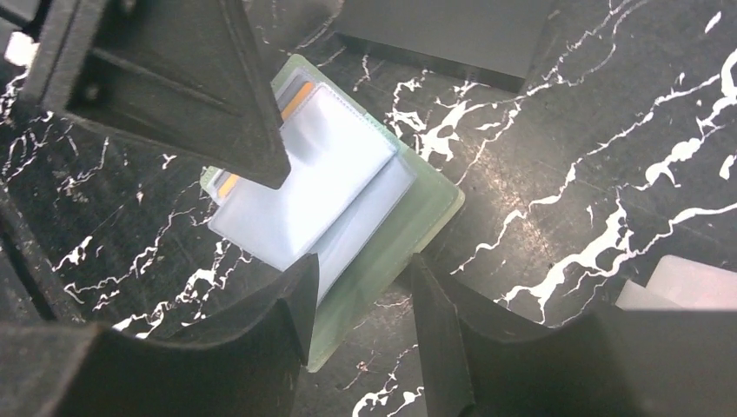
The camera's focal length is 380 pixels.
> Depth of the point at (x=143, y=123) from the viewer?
0.129 m
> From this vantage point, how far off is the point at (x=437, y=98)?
0.208 m
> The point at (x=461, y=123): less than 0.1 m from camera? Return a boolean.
False
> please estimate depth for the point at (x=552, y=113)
0.195 m
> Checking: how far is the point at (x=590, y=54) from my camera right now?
0.190 m
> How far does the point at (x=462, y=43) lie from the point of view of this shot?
0.180 m
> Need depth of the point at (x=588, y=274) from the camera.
0.194 m
